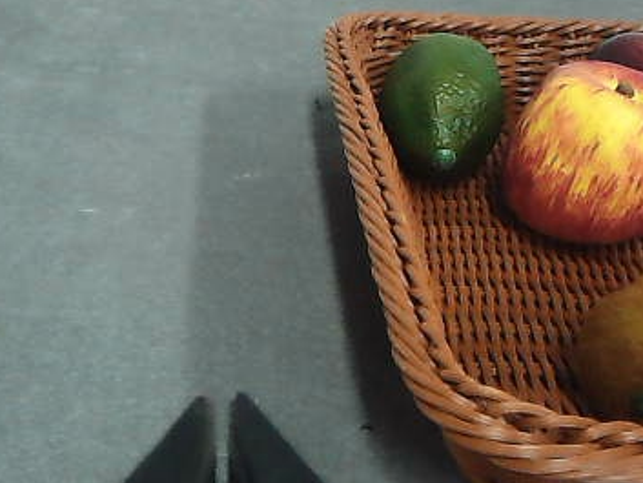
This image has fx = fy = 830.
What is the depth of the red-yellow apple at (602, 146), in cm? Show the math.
True size: about 7.6 cm
Edges: (559, 240), (639, 70)
Size in pixels = sqrt((639 - 559)^2 + (240 - 70)^2) = 188 px
Distance = focal length * true size / size in pixels = 830 * 7.6 / 188 = 33.6 cm
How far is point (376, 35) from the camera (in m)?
0.420
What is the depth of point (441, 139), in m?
0.357
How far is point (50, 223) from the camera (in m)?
0.359
